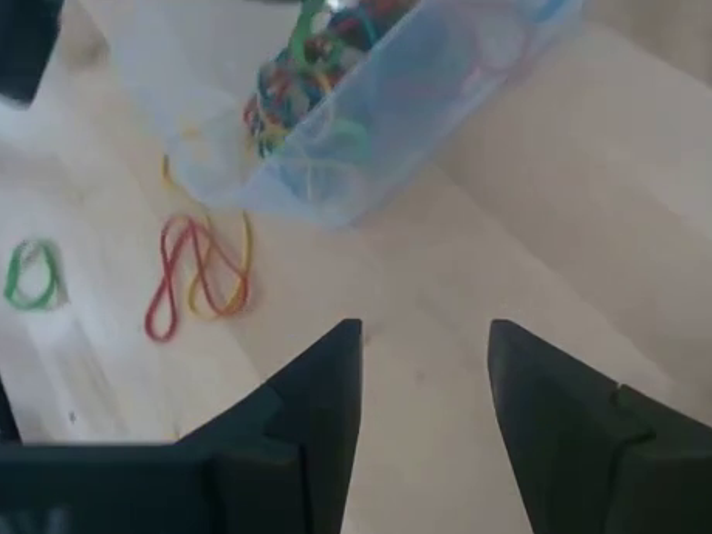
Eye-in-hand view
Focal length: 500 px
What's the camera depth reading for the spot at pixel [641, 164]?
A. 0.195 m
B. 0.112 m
A
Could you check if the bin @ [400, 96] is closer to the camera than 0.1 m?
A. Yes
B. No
B
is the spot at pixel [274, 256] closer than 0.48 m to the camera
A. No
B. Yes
B
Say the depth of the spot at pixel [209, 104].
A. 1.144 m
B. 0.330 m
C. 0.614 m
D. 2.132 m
B
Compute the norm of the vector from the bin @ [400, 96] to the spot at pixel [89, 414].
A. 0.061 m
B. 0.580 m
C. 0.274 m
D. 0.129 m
C
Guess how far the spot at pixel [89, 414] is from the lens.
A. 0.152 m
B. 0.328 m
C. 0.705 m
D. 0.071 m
B
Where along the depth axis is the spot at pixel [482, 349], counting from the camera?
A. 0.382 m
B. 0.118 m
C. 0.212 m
C
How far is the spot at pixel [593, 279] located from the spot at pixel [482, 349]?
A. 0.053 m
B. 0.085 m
A
